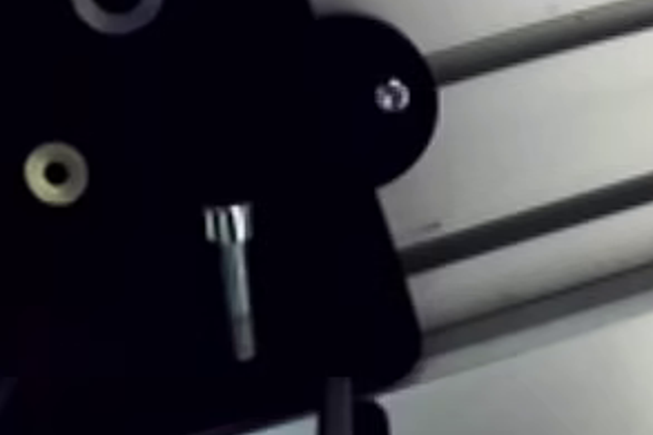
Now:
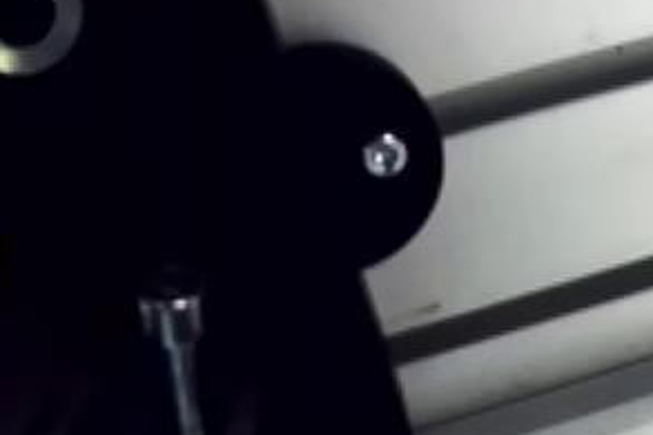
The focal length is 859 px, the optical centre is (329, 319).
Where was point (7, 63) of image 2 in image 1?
[106, 25]
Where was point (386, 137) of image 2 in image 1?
[392, 81]
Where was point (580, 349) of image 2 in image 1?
[557, 264]
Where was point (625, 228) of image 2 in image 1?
[587, 161]
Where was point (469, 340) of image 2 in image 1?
[465, 254]
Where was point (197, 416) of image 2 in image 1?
[246, 308]
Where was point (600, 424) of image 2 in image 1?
[576, 327]
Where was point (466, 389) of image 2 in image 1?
[465, 297]
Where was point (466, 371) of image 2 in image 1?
[464, 281]
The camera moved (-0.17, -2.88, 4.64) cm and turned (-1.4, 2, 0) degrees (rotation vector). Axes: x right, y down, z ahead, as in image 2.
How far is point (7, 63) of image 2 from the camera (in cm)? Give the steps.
Same point in image 1: (106, 25)
Lens distortion: too large to triangulate
Depth: about 14.4 cm
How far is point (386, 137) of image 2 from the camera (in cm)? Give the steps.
Same point in image 1: (392, 81)
Lens distortion: too large to triangulate
Depth: about 15.4 cm
